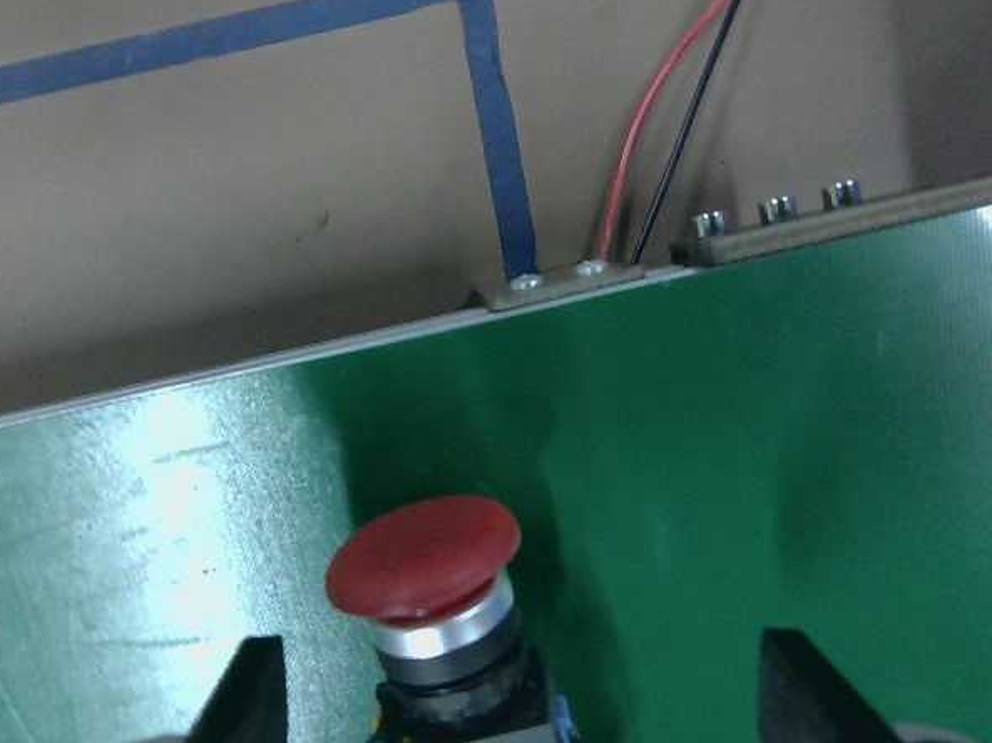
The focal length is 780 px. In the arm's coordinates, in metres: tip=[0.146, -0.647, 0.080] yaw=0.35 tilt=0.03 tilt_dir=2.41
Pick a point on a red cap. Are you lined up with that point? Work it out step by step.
Red cap: pixel (425, 558)
Where the gripper would land: (517, 650)
Gap right in the picture ≈ -0.017 m
Gap up in the picture ≈ 0.023 m
Picture right, in the arm's axes = (cos(yaw), sin(yaw)) = (cos(0.35), sin(0.35)) = (0.939, 0.343)
Picture up, in the arm's axes = (-sin(yaw), cos(yaw)) = (-0.343, 0.939)
Move = gap right × picture right + gap up × picture up = -0.017 × (0.939, 0.343) + 0.023 × (-0.343, 0.939) = (-0.024, 0.016) m
Goal = tip + move = (0.146, -0.647) + (-0.024, 0.016) = (0.122, -0.631) m
Length of the move = √((-0.024)² + 0.016²) = 0.029 m
Lined up (within 0.02 m)? 0.029 ≥ 0.02, so no
